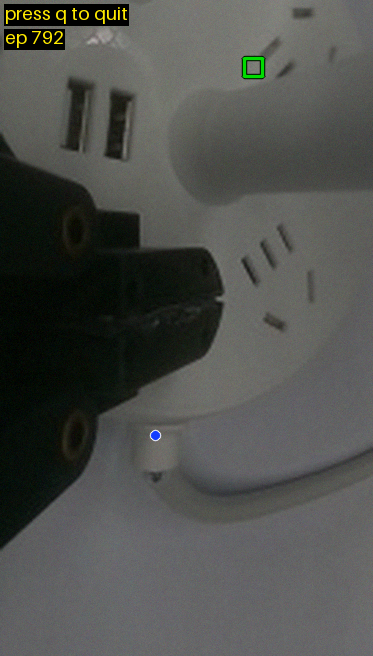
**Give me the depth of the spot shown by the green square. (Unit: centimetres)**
It's roughly 12.5 cm from the lens.

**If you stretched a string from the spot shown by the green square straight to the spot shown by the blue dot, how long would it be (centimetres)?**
I get 8.4 cm.

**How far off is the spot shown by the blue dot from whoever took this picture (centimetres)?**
The depth is 13.6 cm.

